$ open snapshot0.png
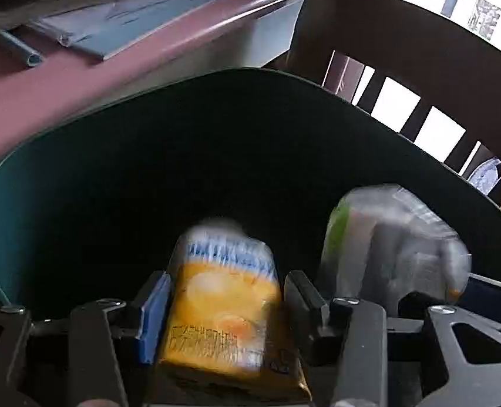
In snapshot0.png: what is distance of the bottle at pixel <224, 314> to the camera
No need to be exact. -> Around 12 cm.
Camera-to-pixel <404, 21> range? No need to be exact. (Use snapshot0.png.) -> Around 37 cm.
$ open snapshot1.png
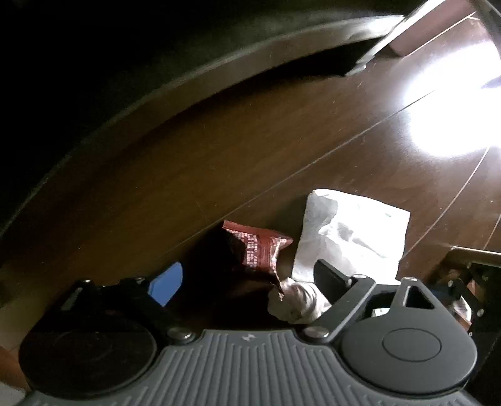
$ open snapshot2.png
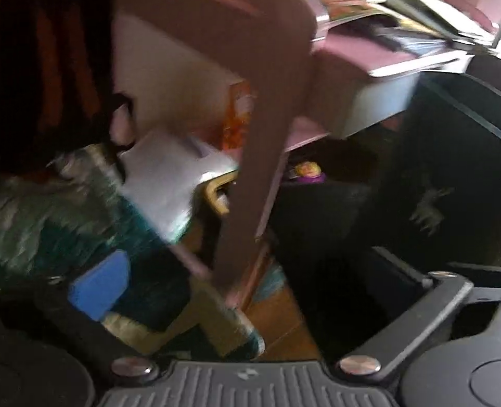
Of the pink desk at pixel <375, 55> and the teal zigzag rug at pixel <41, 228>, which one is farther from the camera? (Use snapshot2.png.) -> The teal zigzag rug.
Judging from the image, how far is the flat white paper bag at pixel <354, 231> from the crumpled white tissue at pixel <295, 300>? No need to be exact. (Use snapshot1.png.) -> Around 8 cm.
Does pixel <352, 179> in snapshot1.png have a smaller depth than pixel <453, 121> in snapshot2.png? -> Yes.
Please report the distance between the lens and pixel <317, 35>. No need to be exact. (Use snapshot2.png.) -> Around 40 cm.
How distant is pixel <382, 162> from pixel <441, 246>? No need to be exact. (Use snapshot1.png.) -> Around 16 cm.
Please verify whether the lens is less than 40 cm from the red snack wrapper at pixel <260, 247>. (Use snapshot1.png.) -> Yes.
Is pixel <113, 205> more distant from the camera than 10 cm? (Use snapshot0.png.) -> Yes.
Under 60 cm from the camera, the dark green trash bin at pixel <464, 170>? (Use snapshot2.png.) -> Yes.
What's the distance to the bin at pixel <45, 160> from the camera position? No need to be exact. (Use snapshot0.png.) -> Around 18 cm.
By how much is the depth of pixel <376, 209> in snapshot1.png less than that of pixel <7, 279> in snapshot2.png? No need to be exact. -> 29 cm.
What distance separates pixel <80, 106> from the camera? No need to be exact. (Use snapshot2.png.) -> Around 66 cm.
